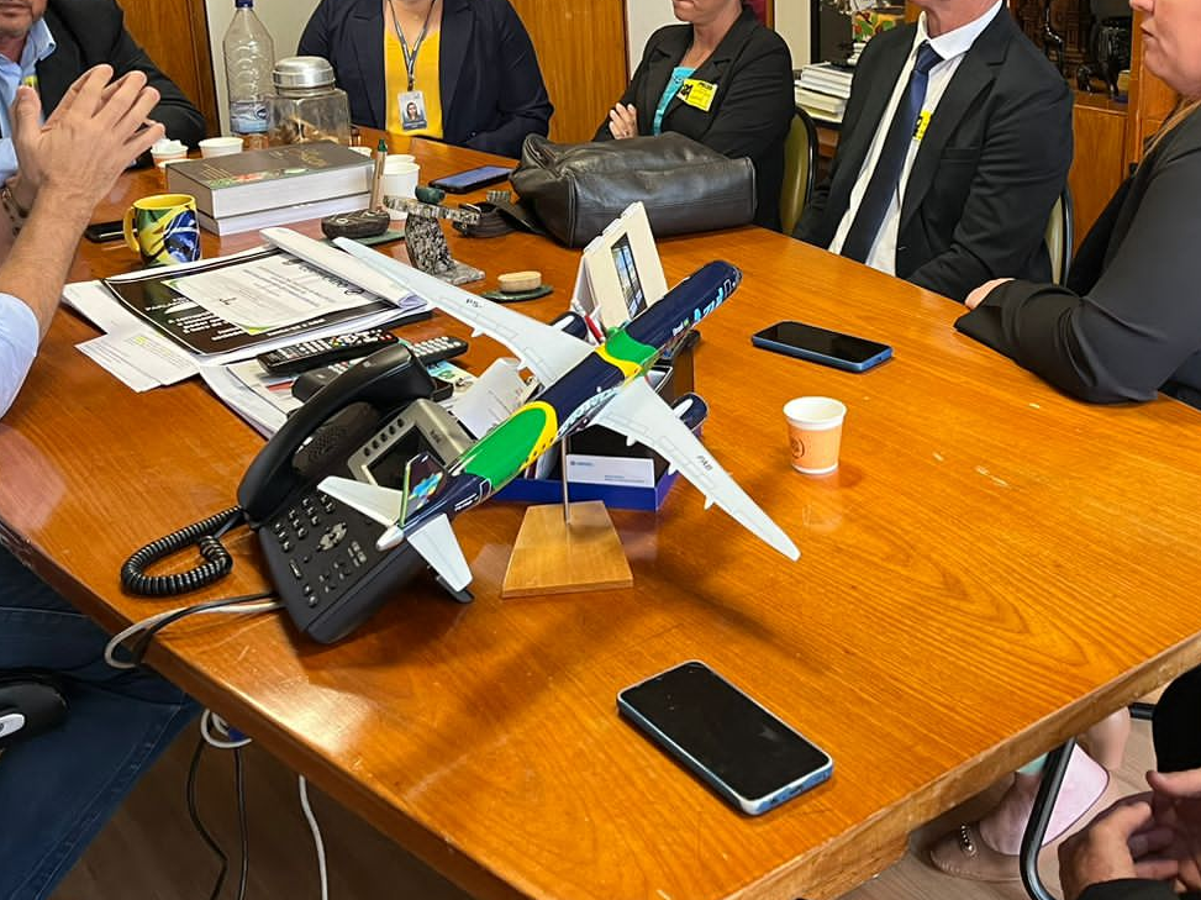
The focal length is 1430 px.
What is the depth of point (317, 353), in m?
1.731
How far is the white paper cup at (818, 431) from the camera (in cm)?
144.5
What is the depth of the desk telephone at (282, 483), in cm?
130.5
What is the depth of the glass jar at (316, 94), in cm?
308.0
